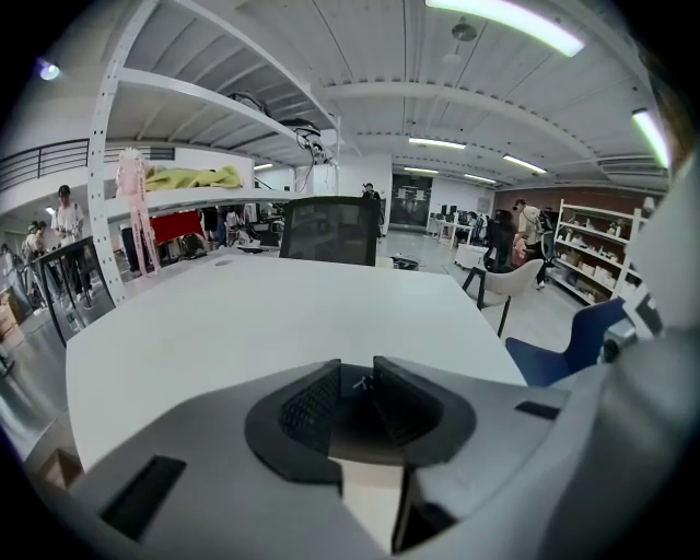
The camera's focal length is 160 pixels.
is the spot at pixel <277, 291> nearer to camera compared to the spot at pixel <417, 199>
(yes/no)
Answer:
Yes.
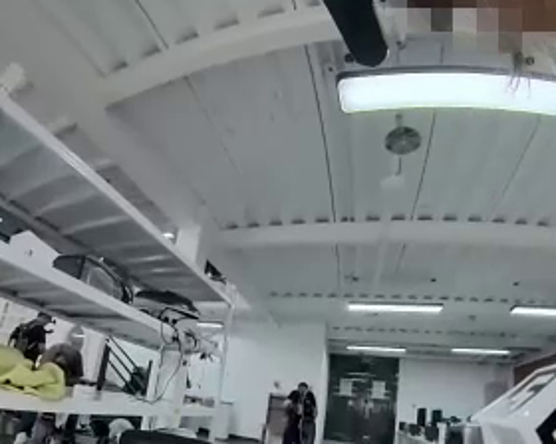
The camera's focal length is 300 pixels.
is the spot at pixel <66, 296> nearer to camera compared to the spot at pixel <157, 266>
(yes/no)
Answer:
Yes.
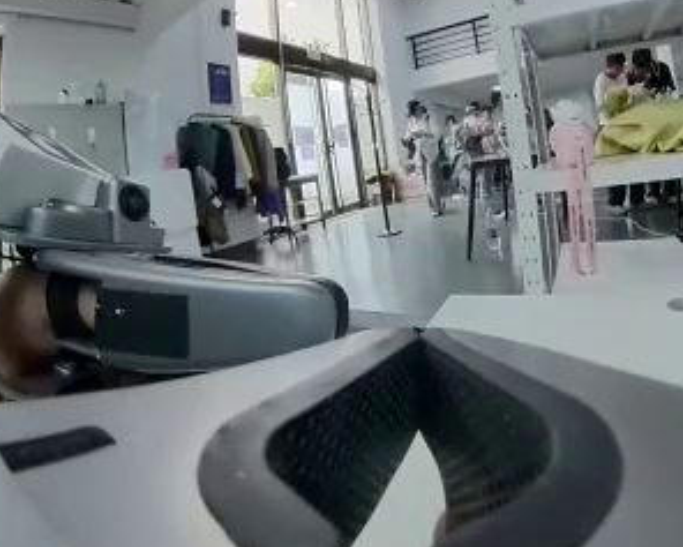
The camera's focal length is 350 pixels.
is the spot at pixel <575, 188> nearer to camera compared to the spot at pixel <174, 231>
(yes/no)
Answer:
Yes.
